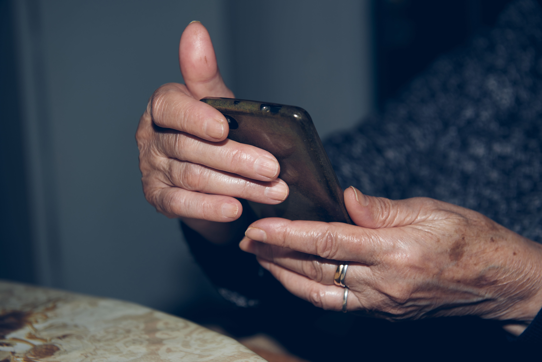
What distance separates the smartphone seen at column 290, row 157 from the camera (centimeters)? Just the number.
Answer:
24.7
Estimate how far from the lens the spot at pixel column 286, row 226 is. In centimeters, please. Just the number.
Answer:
26.4
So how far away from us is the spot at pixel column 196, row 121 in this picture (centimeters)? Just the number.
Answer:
24.8
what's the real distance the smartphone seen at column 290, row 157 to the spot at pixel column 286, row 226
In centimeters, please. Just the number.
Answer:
4.5
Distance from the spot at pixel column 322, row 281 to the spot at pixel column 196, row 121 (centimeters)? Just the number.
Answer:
13.6
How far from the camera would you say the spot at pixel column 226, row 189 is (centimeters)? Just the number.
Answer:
27.4
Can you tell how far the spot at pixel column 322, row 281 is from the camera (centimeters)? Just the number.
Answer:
29.0
